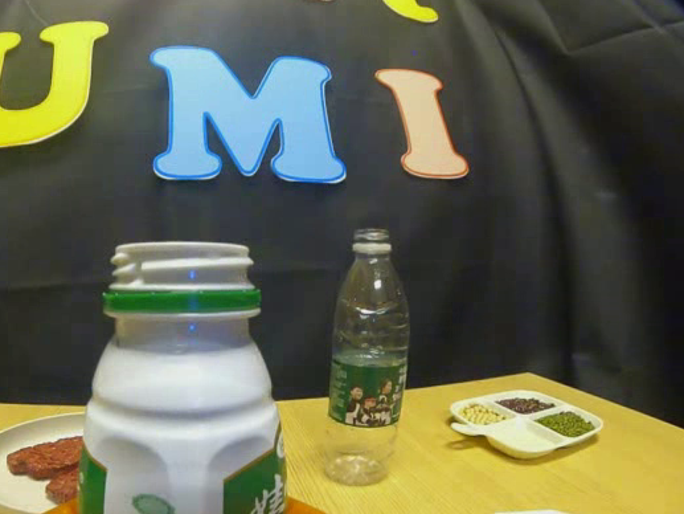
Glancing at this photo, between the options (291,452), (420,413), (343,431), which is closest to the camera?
(343,431)

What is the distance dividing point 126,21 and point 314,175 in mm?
495

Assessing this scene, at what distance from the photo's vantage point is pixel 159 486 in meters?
0.073

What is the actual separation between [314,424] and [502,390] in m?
0.302

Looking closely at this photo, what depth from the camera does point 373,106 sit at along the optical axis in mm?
824

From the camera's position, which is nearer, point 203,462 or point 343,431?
point 203,462

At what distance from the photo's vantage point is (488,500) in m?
0.270

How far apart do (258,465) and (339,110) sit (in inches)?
31.37

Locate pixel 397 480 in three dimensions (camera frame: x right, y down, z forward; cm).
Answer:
(5.8, 19.7, 30.7)

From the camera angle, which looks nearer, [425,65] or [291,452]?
[291,452]

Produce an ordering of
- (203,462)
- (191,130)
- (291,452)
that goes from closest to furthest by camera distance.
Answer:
1. (203,462)
2. (291,452)
3. (191,130)

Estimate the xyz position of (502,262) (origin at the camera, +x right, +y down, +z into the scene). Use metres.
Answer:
(0.350, 0.000, 0.897)

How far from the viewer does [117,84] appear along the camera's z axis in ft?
2.046

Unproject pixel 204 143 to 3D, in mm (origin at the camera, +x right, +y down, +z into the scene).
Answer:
(-212, -221, 676)

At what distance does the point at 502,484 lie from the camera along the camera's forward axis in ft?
0.970

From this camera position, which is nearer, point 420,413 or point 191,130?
point 420,413

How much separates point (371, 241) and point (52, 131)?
569 mm

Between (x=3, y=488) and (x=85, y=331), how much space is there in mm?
425

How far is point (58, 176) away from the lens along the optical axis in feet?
1.848

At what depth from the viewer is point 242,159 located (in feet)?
2.300

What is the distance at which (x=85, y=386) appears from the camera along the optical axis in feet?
1.790

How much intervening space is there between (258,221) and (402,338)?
447 mm

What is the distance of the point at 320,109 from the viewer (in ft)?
2.546
